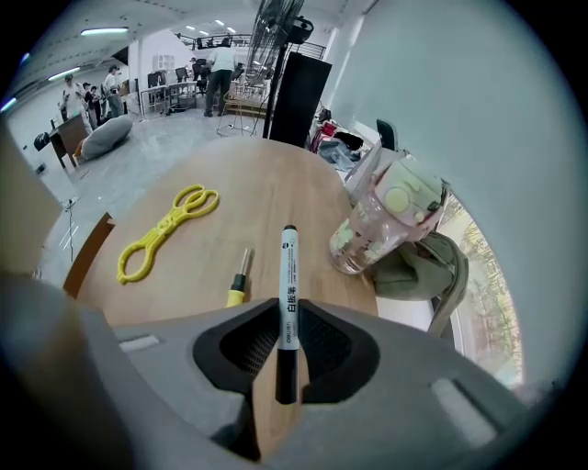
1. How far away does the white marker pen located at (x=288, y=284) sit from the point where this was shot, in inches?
Its depth is about 4.4 in.
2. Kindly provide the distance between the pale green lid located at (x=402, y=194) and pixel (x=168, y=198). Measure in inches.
Best guess: 14.8 in.
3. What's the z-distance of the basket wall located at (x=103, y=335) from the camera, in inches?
No basket wall in view, so I can't say.
